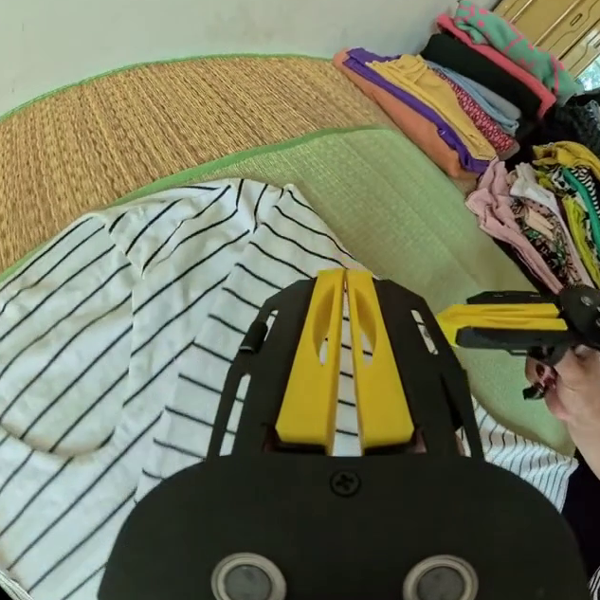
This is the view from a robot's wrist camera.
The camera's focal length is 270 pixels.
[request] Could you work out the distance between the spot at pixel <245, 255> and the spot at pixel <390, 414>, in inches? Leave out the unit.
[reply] 9.8
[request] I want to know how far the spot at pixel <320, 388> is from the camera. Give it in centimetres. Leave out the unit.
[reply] 7.6
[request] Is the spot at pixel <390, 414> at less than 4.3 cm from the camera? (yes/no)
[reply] no
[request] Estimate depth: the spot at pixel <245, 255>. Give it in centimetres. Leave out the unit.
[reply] 28.6
